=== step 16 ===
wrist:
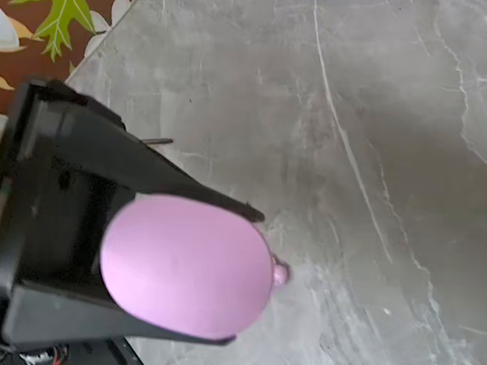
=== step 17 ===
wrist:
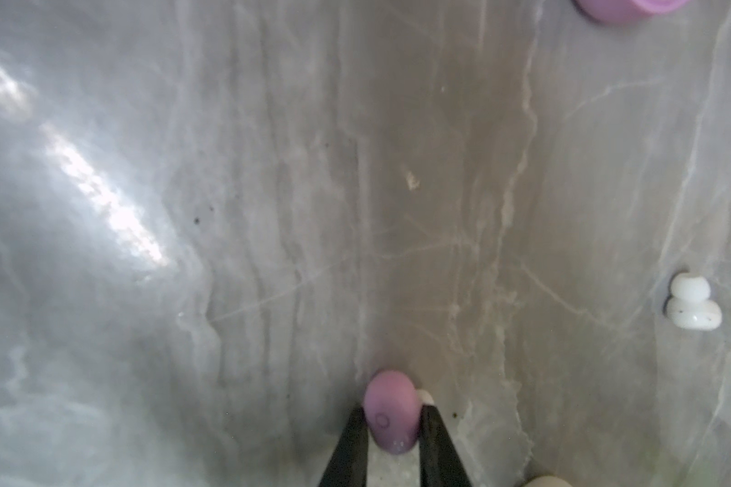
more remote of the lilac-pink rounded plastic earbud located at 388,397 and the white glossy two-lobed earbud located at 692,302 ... The white glossy two-lobed earbud
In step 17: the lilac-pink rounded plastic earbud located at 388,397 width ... 16 millimetres
